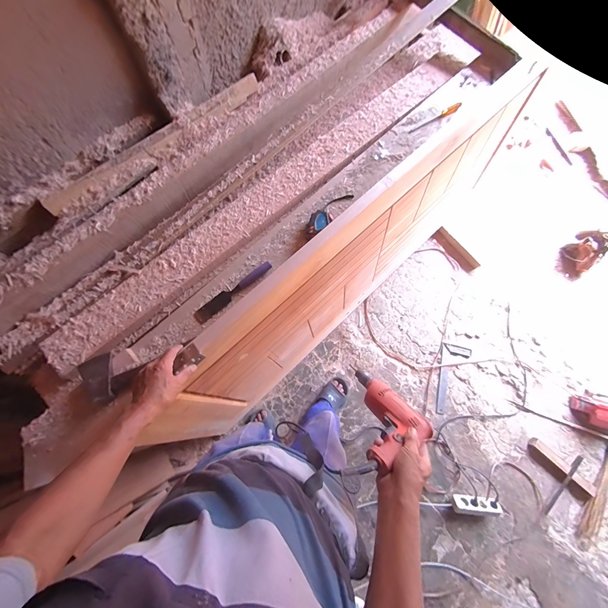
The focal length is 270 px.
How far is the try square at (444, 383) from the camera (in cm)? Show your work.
Edge pixels: (459, 346), (435, 412)
Real size ≈ 35.9 cm
Size in pixels = √((459 - 435)² + (412 - 346)²) = 70 px
Distance from the camera = focal length · real size / size in pixels = 270 · 35.9 / 70 = 138.5 cm
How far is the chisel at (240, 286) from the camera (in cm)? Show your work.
Edge pixels: (195, 320), (270, 264)
Real size ≈ 25.9 cm
Size in pixels = √((270 - 195)² + (320 - 264)²) = 94 px
Distance from the camera = focal length · real size / size in pixels = 270 · 25.9 / 94 = 74.4 cm
